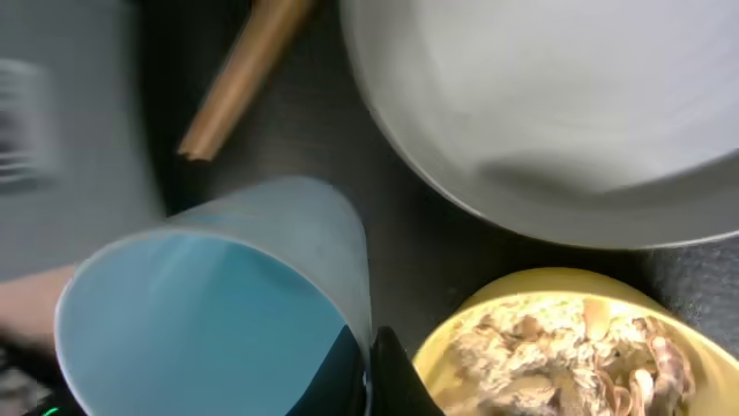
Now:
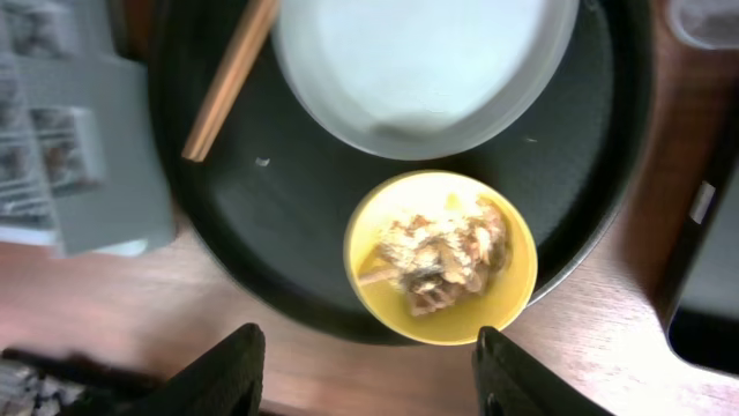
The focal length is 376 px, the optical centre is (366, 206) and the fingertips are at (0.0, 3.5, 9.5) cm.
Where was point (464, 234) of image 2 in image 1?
[605, 367]
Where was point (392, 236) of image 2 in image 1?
[478, 339]
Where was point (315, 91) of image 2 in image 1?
[393, 87]
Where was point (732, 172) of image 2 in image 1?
out of view
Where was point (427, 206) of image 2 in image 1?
[547, 307]
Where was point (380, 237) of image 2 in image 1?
[458, 334]
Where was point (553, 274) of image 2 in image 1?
out of view
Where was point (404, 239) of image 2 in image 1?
[498, 351]
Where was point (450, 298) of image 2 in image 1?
out of view
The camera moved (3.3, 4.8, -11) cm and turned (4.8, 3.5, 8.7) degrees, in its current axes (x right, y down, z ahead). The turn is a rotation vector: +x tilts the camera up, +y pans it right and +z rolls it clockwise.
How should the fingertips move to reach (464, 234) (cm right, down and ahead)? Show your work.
Match in image 1: (605, 367)
Lens distortion: small
With the camera's turn undone = (605, 367) rotated by (-4.8, -3.5, -8.7) degrees = (605, 362)
Parallax in x = 605 - 464 = 141 px
Pixels from centre = 605 - 366 = 239 px
Depth = (focal length · move right - pixels from centre · move ahead) / parallax = (376 · 3.3 - 239 · (-11)) / 141 = (1240.8 - (-2629)) / 141 = 3869.8 / 141 = 27.4 cm
Right of the camera = (x - centre x) · depth / focal length = (464 - 366) · 27.4 / 376 = 7.1 cm
Down from the camera = (y - centre y) · depth / focal length = (234 - 206) · 27.4 / 376 = 2.0 cm
From the fingertips = (right, down, depth) - fingertips = (7.1, 2.0, 27.4) - (0.0, 3.5, 9.5) = (7.1, -1.5, 17.9) cm
Between the fingers? no
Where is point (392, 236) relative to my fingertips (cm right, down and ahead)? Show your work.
Match in image 1: (478, 339)
Lens distortion: small
With the camera's turn undone = (478, 339) rotated by (-4.8, -3.5, -8.7) degrees = (478, 355)
Parallax in y = 355 - 236 = 119 px
Pixels from centre = 355 - 206 = 149 px
Depth = (focal length · move down - pixels from centre · move ahead) / parallax = (376 · 4.8 - 149 · (-11)) / 119 = (1804.8 - (-1639)) / 119 = 3443.8 / 119 = 28.9 cm
Right of the camera = (x - centre x) · depth / focal length = (392 - 366) · 28.9 / 376 = 2.0 cm
Down from the camera = (y - centre y) · depth / focal length = (236 - 206) · 28.9 / 376 = 2.3 cm
From the fingertips = (right, down, depth) - fingertips = (2.0, 2.3, 28.9) - (0.0, 3.5, 9.5) = (2.0, -1.2, 19.4) cm
Between the fingers? no
